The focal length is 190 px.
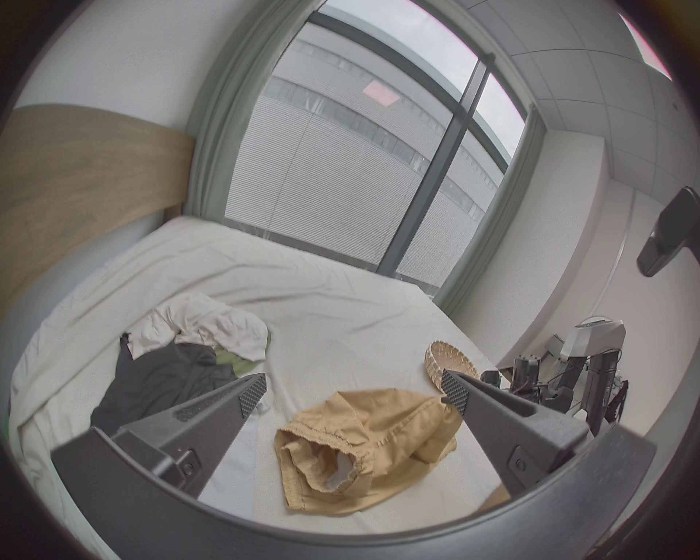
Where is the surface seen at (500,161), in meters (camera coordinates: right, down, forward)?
(1.588, -1.252, 1.450)

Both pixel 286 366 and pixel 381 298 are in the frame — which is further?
pixel 381 298

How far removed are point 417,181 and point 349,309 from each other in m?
1.24

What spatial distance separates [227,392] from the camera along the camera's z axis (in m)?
0.06

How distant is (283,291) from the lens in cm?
73.5

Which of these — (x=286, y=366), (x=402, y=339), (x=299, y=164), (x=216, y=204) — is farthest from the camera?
(x=299, y=164)

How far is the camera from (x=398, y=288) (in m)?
1.45

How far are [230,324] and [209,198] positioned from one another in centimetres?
92.6

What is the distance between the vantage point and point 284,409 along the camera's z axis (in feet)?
1.14

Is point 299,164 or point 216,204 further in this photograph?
point 299,164

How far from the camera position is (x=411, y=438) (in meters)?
0.30

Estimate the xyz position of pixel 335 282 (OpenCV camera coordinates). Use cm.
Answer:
(-7.4, 0.9, 103.7)

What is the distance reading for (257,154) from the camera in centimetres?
97.4

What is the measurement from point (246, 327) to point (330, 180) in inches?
43.58

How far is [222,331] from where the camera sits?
0.41 metres

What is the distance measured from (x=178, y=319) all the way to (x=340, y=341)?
48.1 cm

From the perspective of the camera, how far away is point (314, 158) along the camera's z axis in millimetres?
1099

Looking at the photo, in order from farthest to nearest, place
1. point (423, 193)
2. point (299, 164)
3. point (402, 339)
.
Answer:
point (423, 193) → point (299, 164) → point (402, 339)

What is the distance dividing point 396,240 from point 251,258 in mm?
1152

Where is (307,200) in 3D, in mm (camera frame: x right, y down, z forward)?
(-283, -549, 1217)

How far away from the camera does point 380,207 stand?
1.42 m

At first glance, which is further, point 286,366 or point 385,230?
point 385,230

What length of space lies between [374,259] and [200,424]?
1629 millimetres
